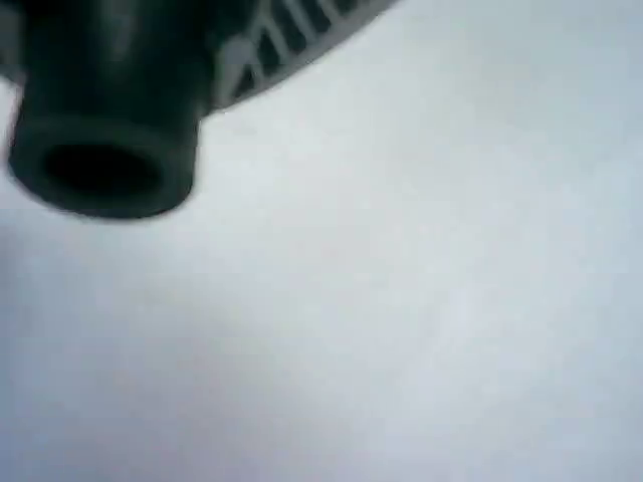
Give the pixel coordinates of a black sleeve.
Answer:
(99, 131)

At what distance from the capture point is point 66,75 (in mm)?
58

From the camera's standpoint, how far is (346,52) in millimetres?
150

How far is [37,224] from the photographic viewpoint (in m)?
0.17

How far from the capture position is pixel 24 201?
6.74 inches

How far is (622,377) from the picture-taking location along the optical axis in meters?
0.20

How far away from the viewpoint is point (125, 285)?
184 mm

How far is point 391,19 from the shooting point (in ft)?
0.48

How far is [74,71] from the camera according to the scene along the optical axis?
0.06m
